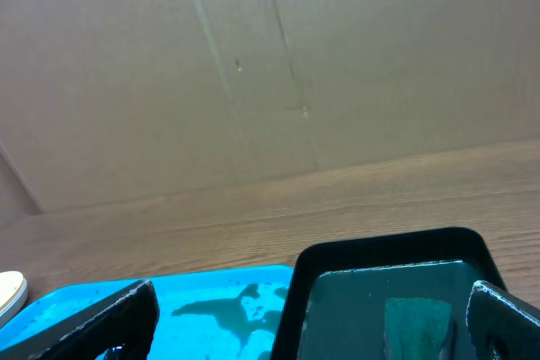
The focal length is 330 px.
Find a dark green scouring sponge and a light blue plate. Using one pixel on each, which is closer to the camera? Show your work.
Dark green scouring sponge: at (417, 316), depth ≈ 25.9 cm
Light blue plate: at (221, 305), depth ≈ 37.3 cm
Compare the depths: 25.9 < 37.3
Answer: dark green scouring sponge
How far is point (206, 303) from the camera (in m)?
0.384
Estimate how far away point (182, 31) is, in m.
0.600
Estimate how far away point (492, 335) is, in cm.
8.3
